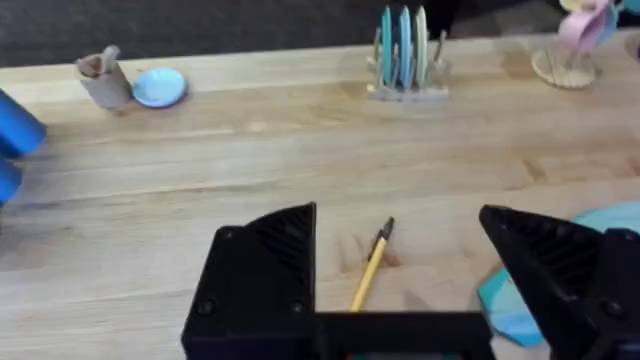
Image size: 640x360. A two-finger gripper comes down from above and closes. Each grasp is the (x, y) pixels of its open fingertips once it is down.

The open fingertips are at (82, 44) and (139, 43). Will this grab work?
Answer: No

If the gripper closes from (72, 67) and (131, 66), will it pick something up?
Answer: Yes

